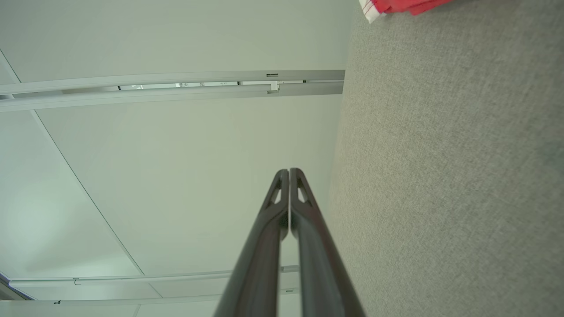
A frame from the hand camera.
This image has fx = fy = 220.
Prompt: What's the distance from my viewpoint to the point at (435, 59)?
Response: 0.158 m

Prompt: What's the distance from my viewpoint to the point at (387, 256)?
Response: 0.234 m

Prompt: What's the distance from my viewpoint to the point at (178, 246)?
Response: 1.061 m

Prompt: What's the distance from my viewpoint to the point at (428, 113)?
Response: 0.168 m

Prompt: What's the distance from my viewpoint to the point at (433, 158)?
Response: 0.165 m

